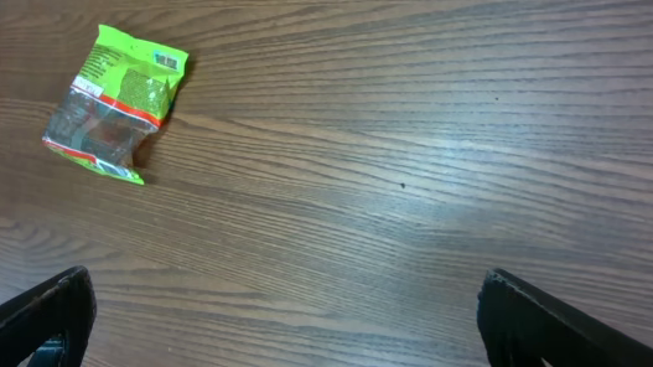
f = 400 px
<question>Compute the distance along the gripper's forward axis from the finger tips to the green packet. Answer in millimeters.</question>
<answer>Approx. 342 mm.</answer>
<question>Identify whether the green packet is left or right of the gripper in the image.</question>
<answer>Left.</answer>
